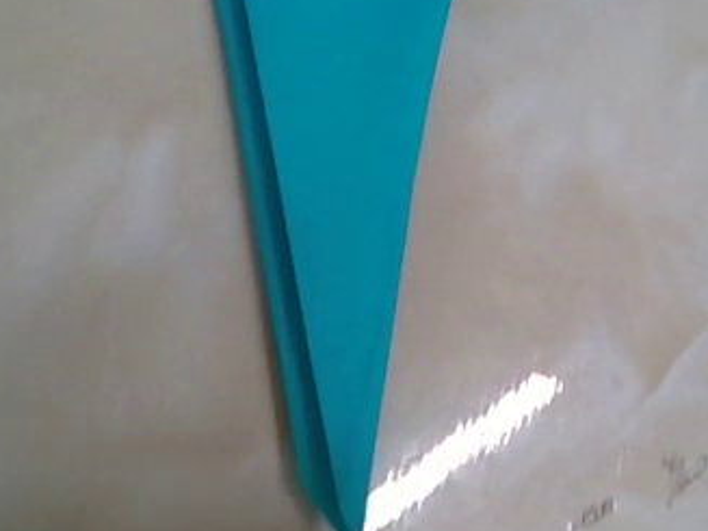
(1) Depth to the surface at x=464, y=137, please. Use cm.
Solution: 10.2 centimetres.
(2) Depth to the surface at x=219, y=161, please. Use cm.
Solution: 9.0 centimetres.
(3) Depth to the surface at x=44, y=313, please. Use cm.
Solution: 8.2 centimetres.
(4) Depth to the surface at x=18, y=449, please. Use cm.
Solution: 8.1 centimetres.
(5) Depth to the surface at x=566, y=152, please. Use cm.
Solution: 10.8 centimetres.
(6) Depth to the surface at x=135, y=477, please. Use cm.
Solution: 8.5 centimetres.
